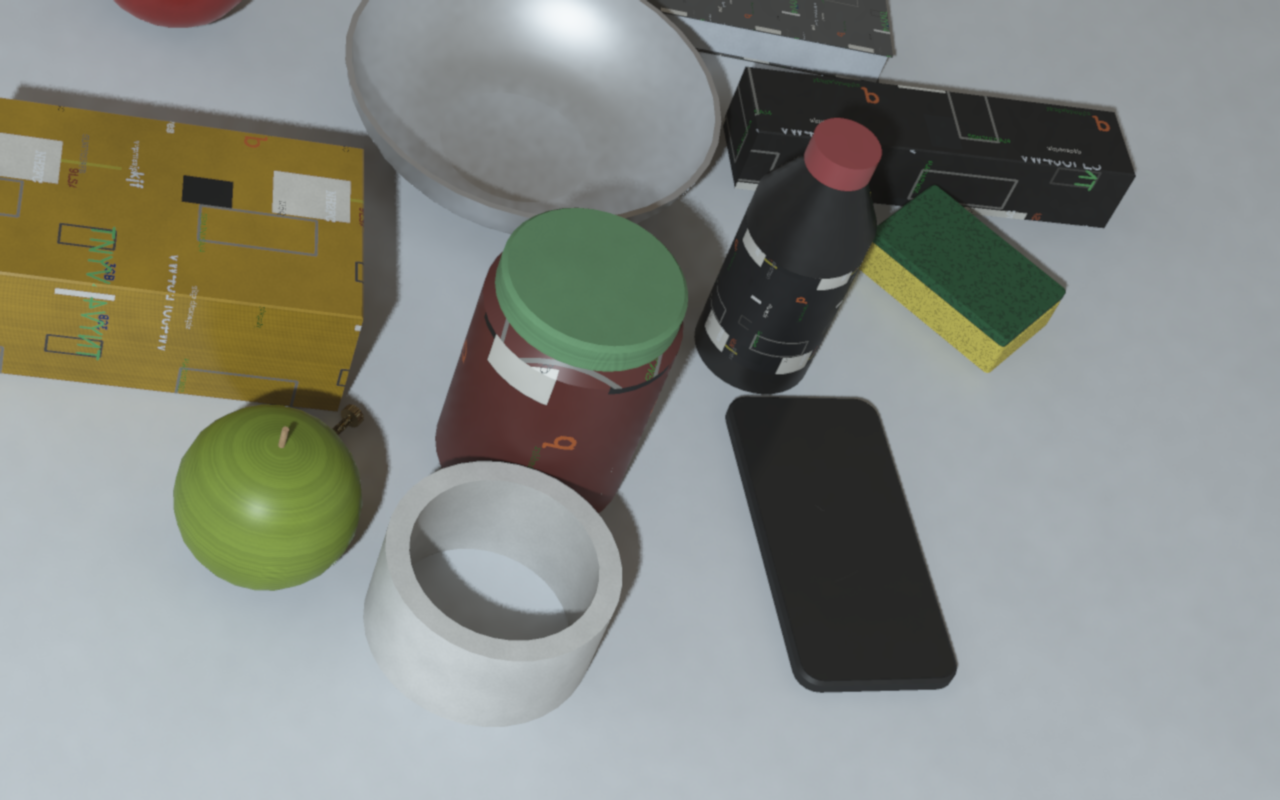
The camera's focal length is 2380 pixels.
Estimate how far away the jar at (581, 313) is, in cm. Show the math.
Actual span ≈ 10.7 cm
Opposite edges: (531, 468), (614, 215)
Span in pixels = √((614 − 531)² + (468 − 215)²) = 266 px
Depth = focal length × actual span ÷ span in pixels = 2380 × 10.7 ÷ 266 = 95.7 cm
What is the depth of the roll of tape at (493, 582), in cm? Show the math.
Actual span ≈ 10.5 cm
Opposite edges: (433, 712), (543, 474)
Span in pixels = √((543 − 433)² + (712 − 474)²) = 262 px
Depth = focal length × actual span ÷ span in pixels = 2380 × 10.5 ÷ 262 = 95.4 cm
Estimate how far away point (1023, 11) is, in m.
1.318
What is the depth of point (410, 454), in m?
1.008
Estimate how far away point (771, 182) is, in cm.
102.3
